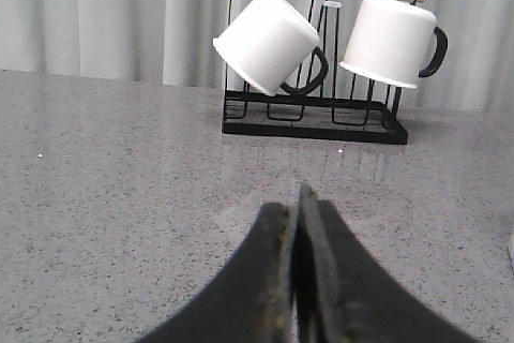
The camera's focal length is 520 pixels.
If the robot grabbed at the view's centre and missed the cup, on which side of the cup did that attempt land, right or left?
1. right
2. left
2.
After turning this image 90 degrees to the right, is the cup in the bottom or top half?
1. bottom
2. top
1.
